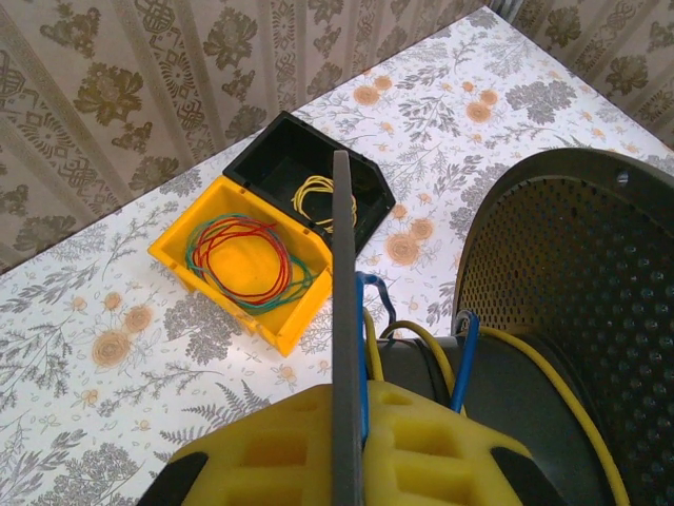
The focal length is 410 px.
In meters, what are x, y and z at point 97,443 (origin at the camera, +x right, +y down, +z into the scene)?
(-0.251, 0.195, 0.419)

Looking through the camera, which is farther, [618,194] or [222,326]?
[222,326]

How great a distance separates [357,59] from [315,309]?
404mm

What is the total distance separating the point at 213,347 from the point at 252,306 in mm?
67

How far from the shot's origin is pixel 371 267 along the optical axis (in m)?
0.528

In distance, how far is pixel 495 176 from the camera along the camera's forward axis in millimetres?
605

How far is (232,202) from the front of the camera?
19.05 inches

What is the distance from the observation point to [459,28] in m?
0.734

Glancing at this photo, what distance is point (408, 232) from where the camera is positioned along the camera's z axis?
554 millimetres

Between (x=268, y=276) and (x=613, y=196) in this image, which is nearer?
(x=613, y=196)

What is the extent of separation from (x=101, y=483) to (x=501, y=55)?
83.8 cm

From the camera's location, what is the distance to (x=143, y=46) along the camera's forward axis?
39.3 centimetres

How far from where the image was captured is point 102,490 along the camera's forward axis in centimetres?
40.3

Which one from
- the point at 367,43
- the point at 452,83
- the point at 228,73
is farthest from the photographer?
the point at 452,83

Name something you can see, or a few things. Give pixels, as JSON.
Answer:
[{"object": "yellow cable", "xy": [541, 361]}]

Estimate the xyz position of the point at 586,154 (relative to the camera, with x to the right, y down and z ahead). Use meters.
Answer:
(0.063, -0.025, 0.104)

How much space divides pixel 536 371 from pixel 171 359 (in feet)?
1.416

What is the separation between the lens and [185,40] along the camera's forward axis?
41.6 cm
